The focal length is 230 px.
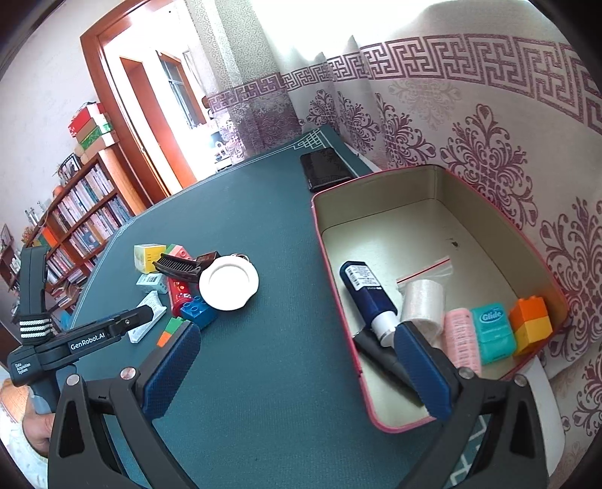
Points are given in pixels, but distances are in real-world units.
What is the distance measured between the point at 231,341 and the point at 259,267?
0.10 meters

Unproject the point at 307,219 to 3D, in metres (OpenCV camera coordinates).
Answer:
(0.014, -0.055, 0.332)

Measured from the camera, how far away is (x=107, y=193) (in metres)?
1.03

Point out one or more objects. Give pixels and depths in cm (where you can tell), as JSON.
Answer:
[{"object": "pink case", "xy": [462, 336], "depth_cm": 13.4}, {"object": "clear roll", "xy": [421, 302]}, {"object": "green table mat", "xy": [263, 225], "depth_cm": 35.5}, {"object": "black pen", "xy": [380, 357], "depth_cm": 15.5}, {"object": "teal floss box", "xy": [493, 330]}, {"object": "red tin", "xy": [376, 416]}]

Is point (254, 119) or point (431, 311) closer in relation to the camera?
point (431, 311)

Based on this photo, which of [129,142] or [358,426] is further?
[129,142]

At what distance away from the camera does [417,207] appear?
10.84 inches

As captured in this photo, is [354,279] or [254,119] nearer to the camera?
[354,279]

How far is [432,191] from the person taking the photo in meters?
0.27

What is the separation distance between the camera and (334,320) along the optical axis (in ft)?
0.70

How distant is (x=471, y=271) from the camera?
0.19 meters

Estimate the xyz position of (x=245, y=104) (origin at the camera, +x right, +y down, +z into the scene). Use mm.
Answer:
(-134, -393, 487)

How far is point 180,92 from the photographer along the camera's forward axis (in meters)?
2.87

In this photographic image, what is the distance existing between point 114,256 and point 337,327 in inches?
24.47

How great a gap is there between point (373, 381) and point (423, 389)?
10.0 centimetres

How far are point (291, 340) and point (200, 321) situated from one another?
4.08 inches

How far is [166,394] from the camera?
2.63 inches

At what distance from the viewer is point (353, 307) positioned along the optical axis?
0.689ft
